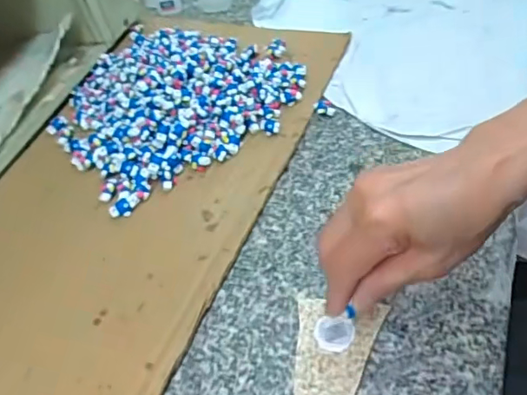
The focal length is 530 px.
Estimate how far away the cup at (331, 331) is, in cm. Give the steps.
Edge pixels: (313, 333), (355, 333)
Actual size ≈ 2.8 cm
Size in the image = 355 − 313 = 42 px
Depth = focal length × actual size / size in the image = 530 × 2.8 / 42 = 35.3 cm
